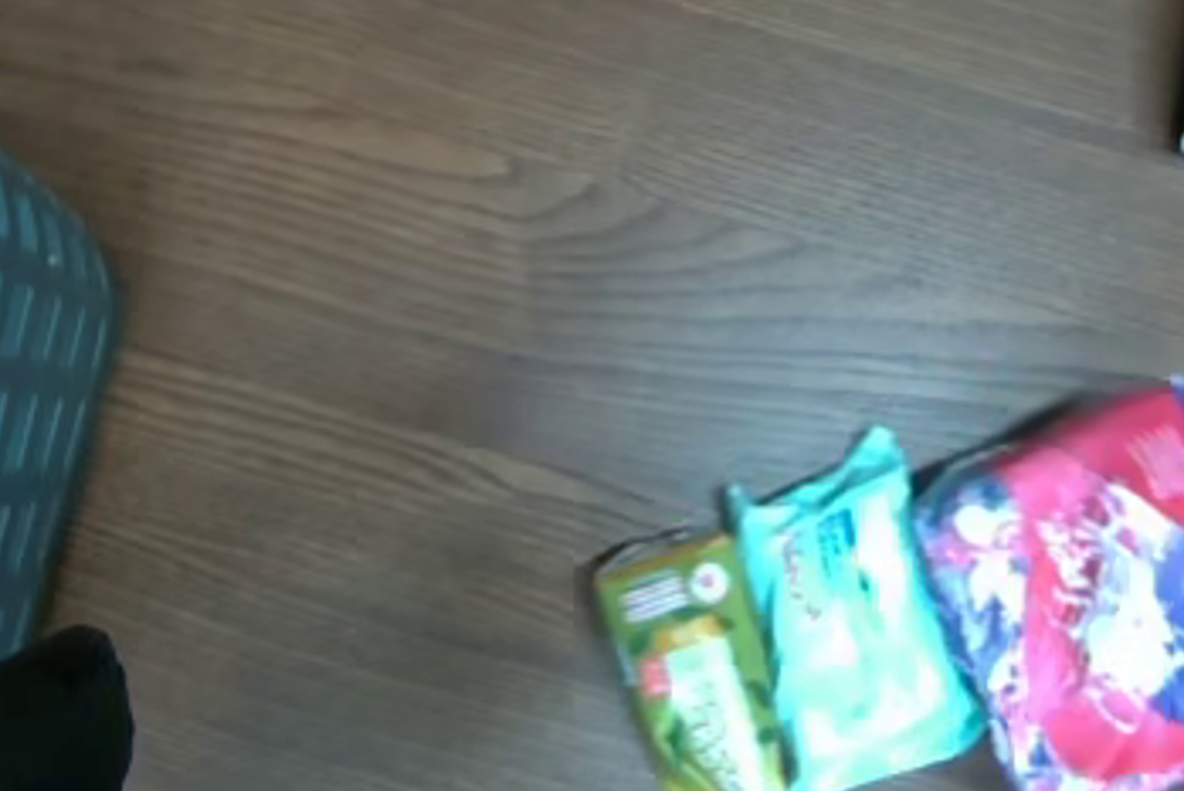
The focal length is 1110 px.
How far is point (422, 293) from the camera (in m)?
0.469
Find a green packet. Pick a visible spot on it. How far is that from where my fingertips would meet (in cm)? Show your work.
Where the fingertips would meet: pixel (676, 693), depth ≈ 9.5 cm
Green packet: pixel (670, 585), depth ≈ 41.6 cm
Ahead = object depth - fingertip depth = 41.6 - 9.5 = 32.1 cm
Right of the fingertips ≈ -0.6 cm
Down from the fingertips ≈ 7.3 cm
Straight-line distance = √(ahead² + right² + down²) = √(32.1² + (-0.6)² + 7.3²) = 32.9 cm
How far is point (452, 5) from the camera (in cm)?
48.9
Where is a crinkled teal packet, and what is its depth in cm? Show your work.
Pixel: (880, 711)
Edges: (804, 482), (893, 771)
Size in pixels = √((893 - 804)² + (771 - 482)²) = 302 px
True size ≈ 11.7 cm
Depth = focal length · true size / size in pixels = 1110 · 11.7 / 302 = 43.0 cm
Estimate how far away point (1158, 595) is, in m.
0.410
